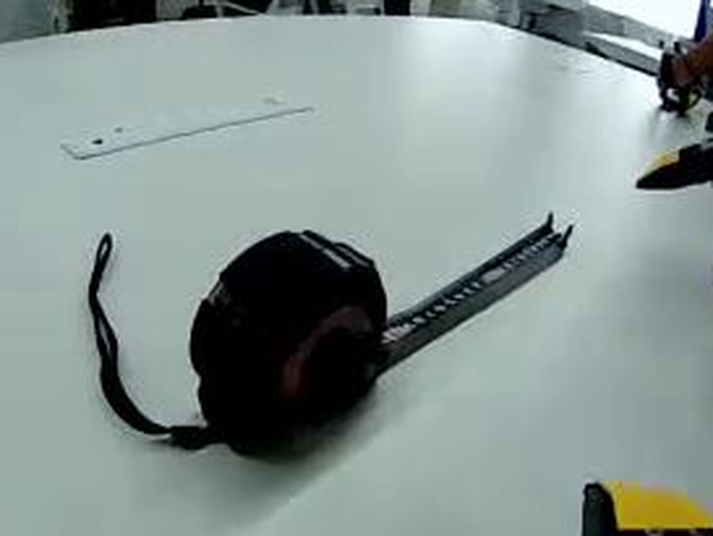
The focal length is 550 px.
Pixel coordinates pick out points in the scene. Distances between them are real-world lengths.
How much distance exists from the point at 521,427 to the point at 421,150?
38.2 centimetres

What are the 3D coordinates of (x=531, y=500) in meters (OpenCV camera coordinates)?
(0.082, 0.105, 0.228)

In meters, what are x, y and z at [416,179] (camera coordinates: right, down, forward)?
(0.057, -0.083, 0.513)

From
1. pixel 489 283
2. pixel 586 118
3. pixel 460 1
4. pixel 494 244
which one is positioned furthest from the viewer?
pixel 460 1

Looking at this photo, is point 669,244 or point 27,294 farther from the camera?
point 669,244

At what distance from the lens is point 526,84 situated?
40.57 inches

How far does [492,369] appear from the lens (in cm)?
30.0

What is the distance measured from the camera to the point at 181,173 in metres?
0.45

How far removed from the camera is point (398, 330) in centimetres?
30.6

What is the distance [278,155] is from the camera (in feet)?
1.67

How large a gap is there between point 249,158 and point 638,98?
3.809 feet

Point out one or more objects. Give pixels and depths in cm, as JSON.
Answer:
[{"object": "case", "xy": [291, 338], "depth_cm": 20.4}]

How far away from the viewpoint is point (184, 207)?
39.7 cm

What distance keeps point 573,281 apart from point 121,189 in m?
0.36

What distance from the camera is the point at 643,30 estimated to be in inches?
194.14

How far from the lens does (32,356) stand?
244 mm

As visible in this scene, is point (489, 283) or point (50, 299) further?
point (489, 283)

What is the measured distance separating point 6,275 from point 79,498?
17.2 cm
